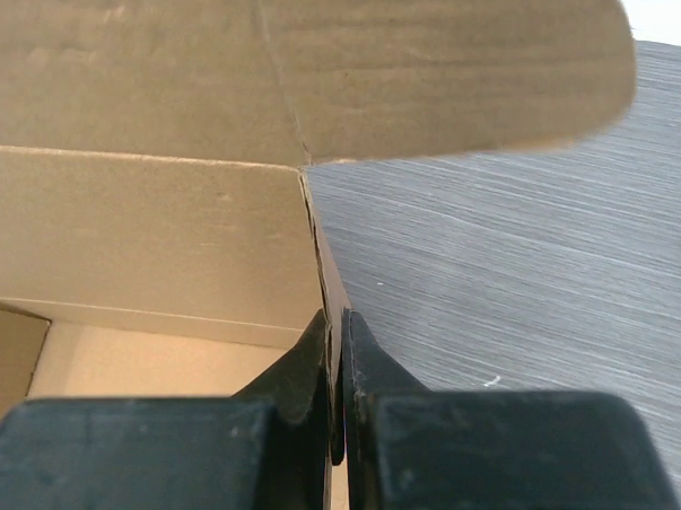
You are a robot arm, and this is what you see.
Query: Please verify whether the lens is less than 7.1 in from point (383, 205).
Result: No
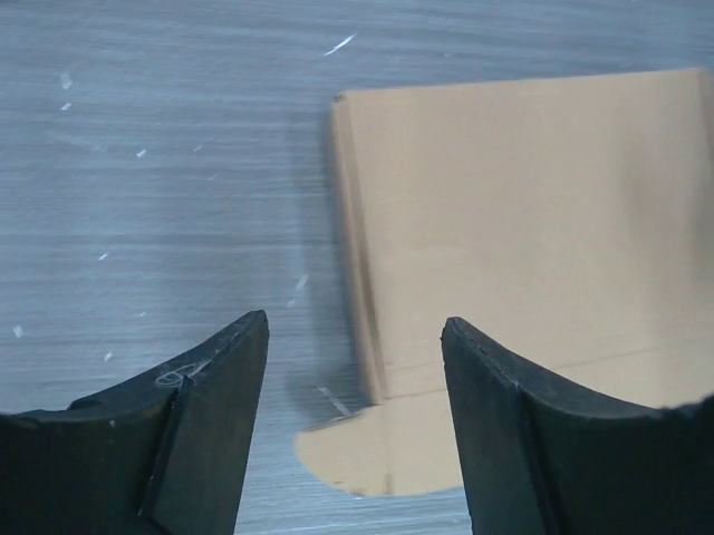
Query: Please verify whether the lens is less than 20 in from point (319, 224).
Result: Yes
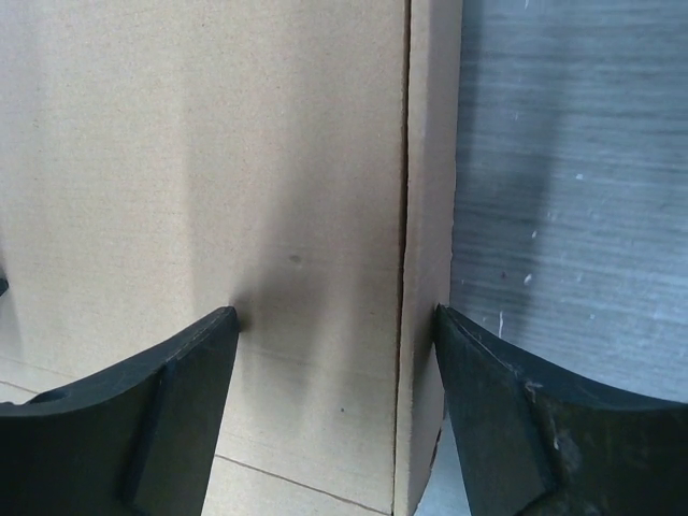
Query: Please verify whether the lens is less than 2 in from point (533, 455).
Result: No
